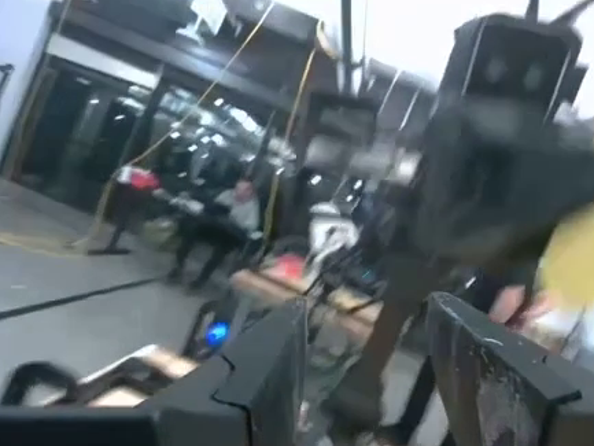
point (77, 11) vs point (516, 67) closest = point (516, 67)
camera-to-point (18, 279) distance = 3.21 m
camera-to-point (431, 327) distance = 0.10 m
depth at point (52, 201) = 4.96 m
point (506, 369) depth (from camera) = 0.07 m
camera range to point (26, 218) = 4.64 m
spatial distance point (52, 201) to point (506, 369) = 5.56 m
